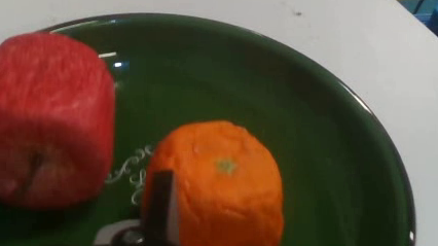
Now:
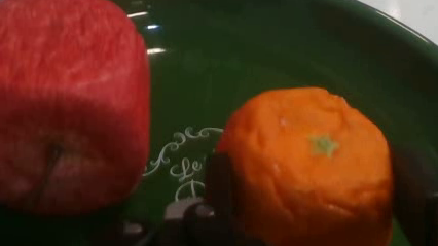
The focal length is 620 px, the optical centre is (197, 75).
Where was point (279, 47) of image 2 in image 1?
[228, 84]
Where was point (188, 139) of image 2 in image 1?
[147, 155]
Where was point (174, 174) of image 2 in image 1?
[132, 181]
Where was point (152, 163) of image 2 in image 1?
[116, 172]
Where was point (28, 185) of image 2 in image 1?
[17, 184]
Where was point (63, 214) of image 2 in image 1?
[43, 208]
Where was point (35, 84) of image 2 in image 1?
[24, 108]
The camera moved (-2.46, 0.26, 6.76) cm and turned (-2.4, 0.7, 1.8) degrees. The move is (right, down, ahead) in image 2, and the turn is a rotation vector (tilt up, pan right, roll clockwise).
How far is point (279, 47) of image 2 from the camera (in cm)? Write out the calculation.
In image 1: (228, 84)
Lens distortion: small
Corrected for the turn = (228, 84) rotated by (2.4, -0.7, -1.8) degrees = (220, 57)
Disparity in x = 220 - 279 = -59 px
Pixels from centre = 220 - 197 = 23 px
Depth = (focal length * move right - pixels from centre * move ahead) / disparity = (620 * (-2.46) - 23 * 6.76) / (-59) = (-1525.2 - 155.48) / (-59) = -1680.68 / (-59) = 28.5 cm
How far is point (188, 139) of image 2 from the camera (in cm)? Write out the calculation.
In image 1: (147, 155)
Lens distortion: small
Corrected for the turn = (147, 155) rotated by (2.4, -0.7, -1.8) degrees = (142, 130)
Disparity in x = 142 - 188 = -46 px
Pixels from centre = 142 - 197 = -55 px
Depth = (focal length * move right - pixels from centre * move ahead) / disparity = (620 * (-2.46) - (-55) * 6.76) / (-46) = (-1525.2 - (-371.8)) / (-46) = -1153.4 / (-46) = 25.1 cm
